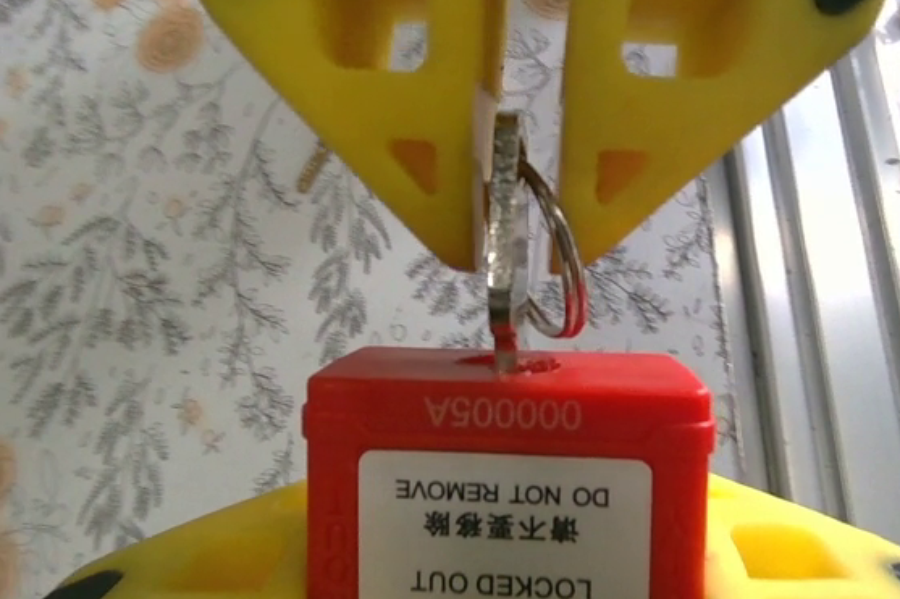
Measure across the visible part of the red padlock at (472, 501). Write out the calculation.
True span ≈ 3.6 cm
Opposite edges: (309, 501), (705, 501)
Apparent span = 705 - 309 = 396 px
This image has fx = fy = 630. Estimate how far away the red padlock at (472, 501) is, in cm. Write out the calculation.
Distance from the camera = focal length * true span / apparent span = 630 * 3.6 / 396 = 5.7 cm
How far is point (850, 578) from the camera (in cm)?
6.1
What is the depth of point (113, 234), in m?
0.295
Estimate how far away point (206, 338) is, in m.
0.271
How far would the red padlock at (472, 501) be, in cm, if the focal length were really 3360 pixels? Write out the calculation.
Distance from the camera = focal length * true span / apparent span = 3360 * 3.6 / 396 = 30.5 cm
